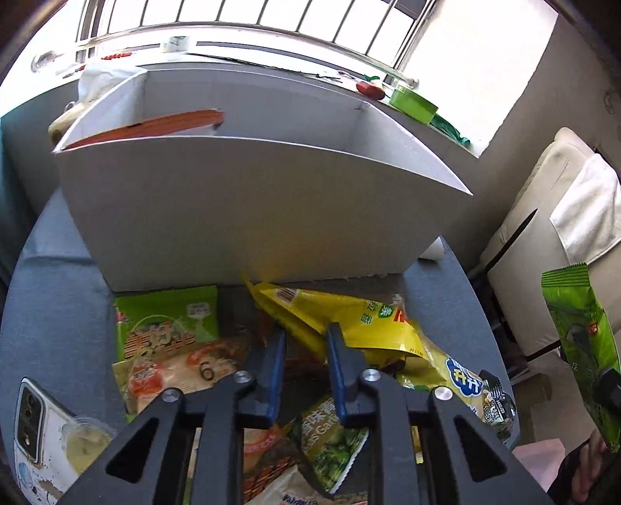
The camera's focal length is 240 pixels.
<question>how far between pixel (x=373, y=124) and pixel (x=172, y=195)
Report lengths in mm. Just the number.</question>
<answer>266</answer>
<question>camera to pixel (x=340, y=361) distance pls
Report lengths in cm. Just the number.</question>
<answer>8.9</answer>
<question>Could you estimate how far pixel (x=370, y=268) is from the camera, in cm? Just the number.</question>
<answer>21.9</answer>
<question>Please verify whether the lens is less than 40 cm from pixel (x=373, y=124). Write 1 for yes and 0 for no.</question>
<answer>1</answer>
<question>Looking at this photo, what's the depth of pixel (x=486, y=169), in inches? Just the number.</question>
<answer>20.6</answer>
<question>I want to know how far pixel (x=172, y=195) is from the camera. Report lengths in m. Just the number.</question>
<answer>0.095</answer>
